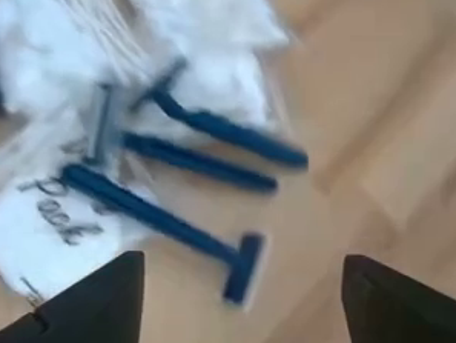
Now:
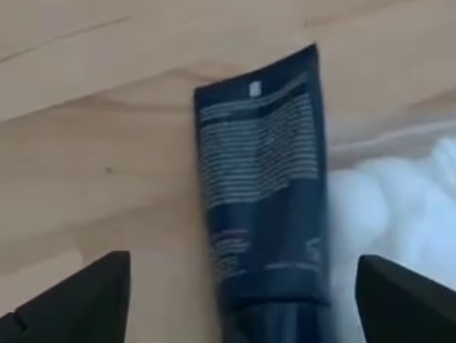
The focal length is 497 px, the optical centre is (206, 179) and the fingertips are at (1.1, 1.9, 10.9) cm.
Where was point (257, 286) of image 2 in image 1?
out of view
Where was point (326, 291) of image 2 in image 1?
out of view
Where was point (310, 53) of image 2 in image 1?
out of view
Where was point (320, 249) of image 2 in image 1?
out of view
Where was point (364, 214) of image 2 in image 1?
[3, 15]
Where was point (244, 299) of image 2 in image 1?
out of view
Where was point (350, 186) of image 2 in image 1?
out of view
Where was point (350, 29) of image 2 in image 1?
out of view
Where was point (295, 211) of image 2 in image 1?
out of view
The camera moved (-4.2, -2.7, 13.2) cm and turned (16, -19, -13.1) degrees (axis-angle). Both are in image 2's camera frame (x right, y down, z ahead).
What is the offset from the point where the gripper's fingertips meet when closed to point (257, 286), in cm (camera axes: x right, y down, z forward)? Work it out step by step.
Match in image 1: out of view, so can't triangulate
Estimated depth: about 11.8 cm
Right of the camera = (x - centre x) * depth / focal length = (257 - 206) * 11.8 / 497 = 1.2 cm
Down from the camera = (y - centre y) * depth / focal length = (286 - 179) * 11.8 / 497 = 2.5 cm
From the fingertips = (right, down, depth) - fingertips = (1.2, 2.5, 11.8) - (1.1, 1.9, 10.9) = (0.1, 0.6, 0.9) cm
Would the fingertips close on that exact spot? maybe
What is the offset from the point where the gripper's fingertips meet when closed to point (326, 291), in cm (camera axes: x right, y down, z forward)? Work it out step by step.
Match in image 1: out of view, so can't triangulate
Estimated depth: about 12.0 cm
Right of the camera = (x - centre x) * depth / focal length = (326 - 206) * 12.0 / 497 = 2.9 cm
Down from the camera = (y - centre y) * depth / focal length = (291 - 179) * 12.0 / 497 = 2.7 cm
From the fingertips = (right, down, depth) - fingertips = (2.9, 2.7, 12.0) - (1.1, 1.9, 10.9) = (1.8, 0.8, 1.1) cm
Would the fingertips close on that exact spot? maybe
